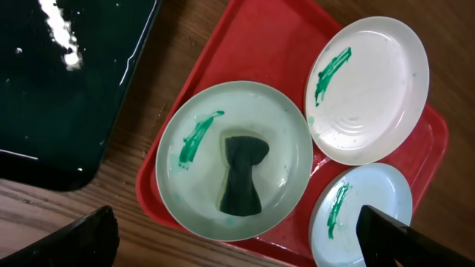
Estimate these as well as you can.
For the fingertips to be even with the sponge at 243,174, the arm must advance 0.14 metres.
The side of the gripper that the white plate at 375,88 is on is the right.
The gripper's remaining advance to be level with the white plate at 375,88 is 0.25 metres.
